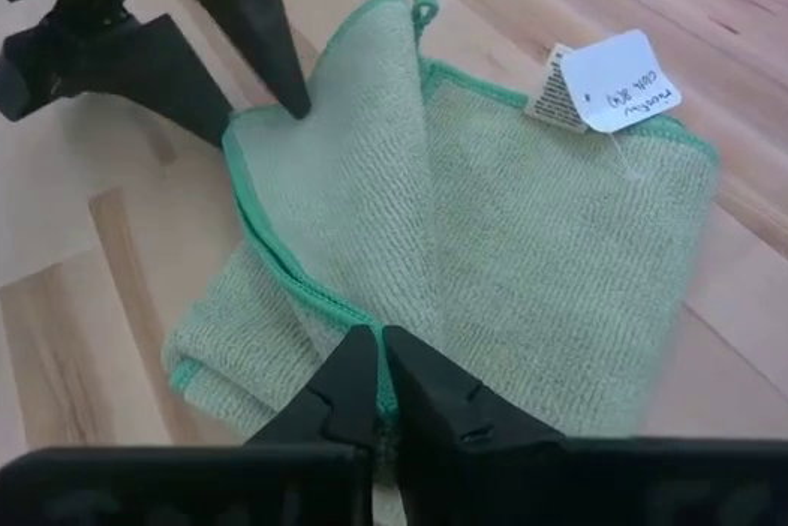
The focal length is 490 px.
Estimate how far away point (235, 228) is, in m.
0.20
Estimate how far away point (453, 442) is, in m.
0.06
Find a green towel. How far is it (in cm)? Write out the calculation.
Pixel: (454, 221)
Opposite edges: (234, 184), (674, 313)
Apparent size = √((674 - 234)² + (313 - 184)²) = 459 px
True size ≈ 16.0 cm
Depth = focal length · true size / apparent size = 490 · 16.0 / 459 = 17.1 cm
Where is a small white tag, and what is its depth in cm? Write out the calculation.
Pixel: (620, 89)
Opposite edges: (605, 41), (636, 122)
Apparent size = √((636 - 605)² + (122 - 41)²) = 87 px
True size ≈ 3.4 cm
Depth = focal length · true size / apparent size = 490 · 3.4 / 87 = 19.1 cm
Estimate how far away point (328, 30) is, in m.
0.27
